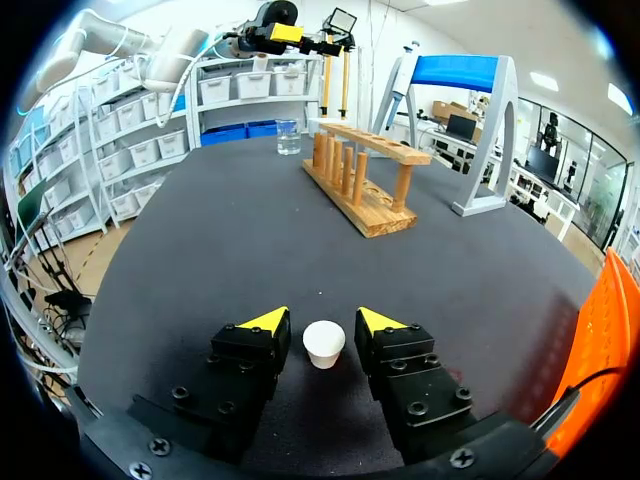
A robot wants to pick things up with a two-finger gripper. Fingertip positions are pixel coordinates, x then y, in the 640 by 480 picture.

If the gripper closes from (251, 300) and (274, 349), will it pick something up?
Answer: No

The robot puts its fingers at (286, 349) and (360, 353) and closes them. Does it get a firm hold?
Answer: Yes

